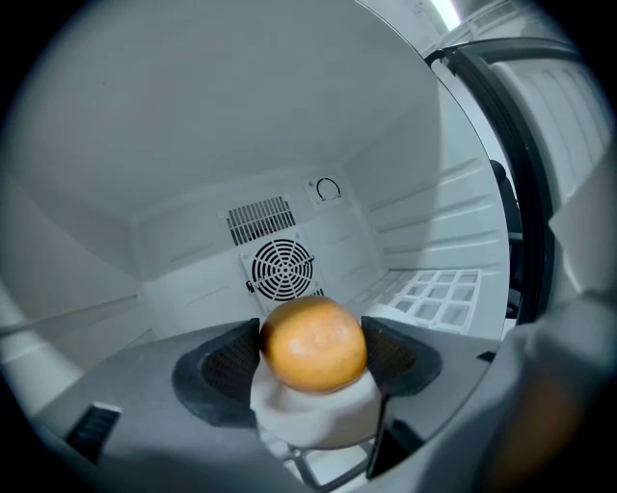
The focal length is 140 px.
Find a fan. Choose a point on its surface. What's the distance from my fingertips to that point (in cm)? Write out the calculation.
Where the fingertips would meet: at (319, 313), depth ≈ 11.0 cm
Fan: at (281, 269), depth ≈ 18.3 cm
Ahead = object depth - fingertip depth = 18.3 - 11.0 = 7.3 cm
Right of the fingertips ≈ -4.3 cm
Down from the fingertips ≈ -2.5 cm
Straight-line distance = √(ahead² + right² + down²) = √(7.3² + (-4.3)² + (-2.5)²) = 8.8 cm
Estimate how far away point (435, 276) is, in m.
0.163
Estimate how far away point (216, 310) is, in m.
0.152
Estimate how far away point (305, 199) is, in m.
0.219
